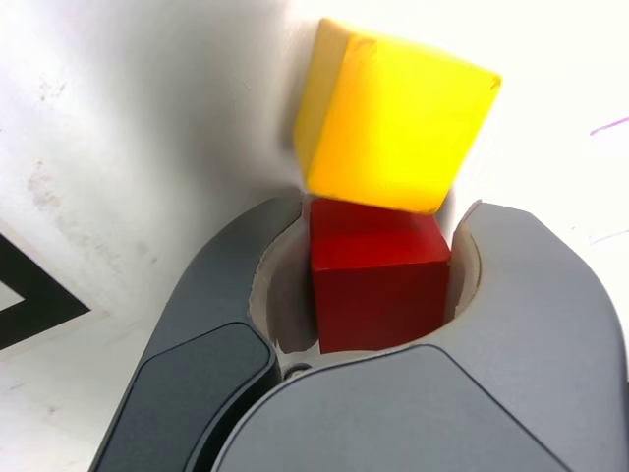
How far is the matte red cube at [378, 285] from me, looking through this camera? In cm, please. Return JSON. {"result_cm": 10.5}
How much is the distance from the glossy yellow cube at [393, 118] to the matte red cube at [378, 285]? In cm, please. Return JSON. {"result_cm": 4.4}
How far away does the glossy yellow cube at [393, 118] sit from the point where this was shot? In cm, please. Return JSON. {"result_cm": 9.1}
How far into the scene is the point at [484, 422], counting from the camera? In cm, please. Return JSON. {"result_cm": 5.1}
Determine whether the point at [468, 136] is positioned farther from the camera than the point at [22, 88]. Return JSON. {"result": false}
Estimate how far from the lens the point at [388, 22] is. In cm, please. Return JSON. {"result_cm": 11.8}
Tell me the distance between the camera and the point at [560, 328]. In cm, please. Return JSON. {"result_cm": 6.3}
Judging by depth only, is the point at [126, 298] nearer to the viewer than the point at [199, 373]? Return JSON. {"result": false}
